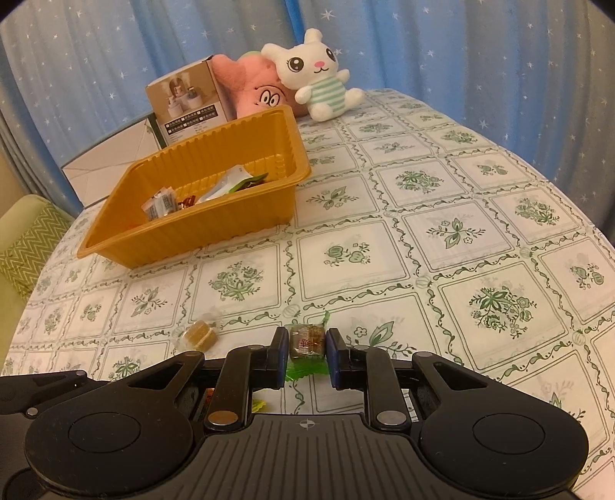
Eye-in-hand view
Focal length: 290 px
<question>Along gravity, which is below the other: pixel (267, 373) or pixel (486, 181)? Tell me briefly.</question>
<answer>Pixel (486, 181) is lower.</answer>
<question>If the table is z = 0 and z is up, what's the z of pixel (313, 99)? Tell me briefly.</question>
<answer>Its height is 4.8 cm.</answer>
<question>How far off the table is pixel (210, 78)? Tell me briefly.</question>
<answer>Its height is 14.0 cm.</answer>
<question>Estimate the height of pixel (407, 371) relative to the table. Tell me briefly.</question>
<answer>It's 8.3 cm up.</answer>
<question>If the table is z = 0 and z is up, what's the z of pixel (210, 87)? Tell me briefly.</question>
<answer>Its height is 12.2 cm.</answer>
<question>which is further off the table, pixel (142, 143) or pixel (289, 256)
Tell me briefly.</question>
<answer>Pixel (142, 143) is higher.</answer>
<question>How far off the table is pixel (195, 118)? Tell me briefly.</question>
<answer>Its height is 7.4 cm.</answer>
